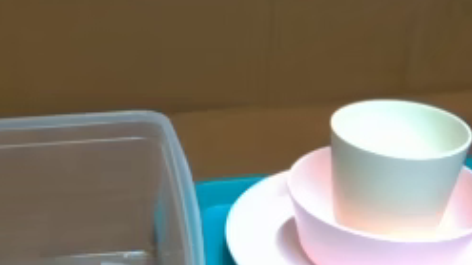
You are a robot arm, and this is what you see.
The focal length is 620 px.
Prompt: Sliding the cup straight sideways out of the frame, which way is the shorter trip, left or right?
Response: Right

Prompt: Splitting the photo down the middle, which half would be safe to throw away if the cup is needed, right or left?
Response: Left

